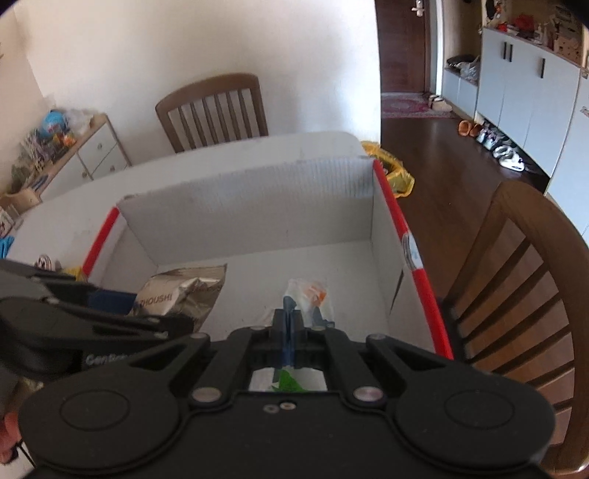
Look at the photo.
Where along the depth axis is the varnished wooden chair seen at (213, 107), counting from the camera? Tell me briefly. -> Around 1040 mm.
Estimate the real-world distance between the point at (337, 74) and the varnished wooden chair seen at (213, 107). Tell me briefly. -> It's about 558 mm.
The point at (194, 48) and the point at (157, 268): which one is nearer to the camera? Tell me briefly. -> The point at (157, 268).
I want to know how far the point at (387, 285) is from the camera. Tell me briefly. -> Roughly 241 mm.
Given the point at (311, 44) and the point at (474, 213), return the one farther from the camera. Tell me briefly. -> It would be the point at (474, 213).
Measure the straight-line distance from the point at (157, 268) to the point at (194, 48). Tell me briefly. -> 1039 mm or so.
Is it the case that the point at (337, 74) is closer to the camera than the point at (457, 248)? True or false? -> true
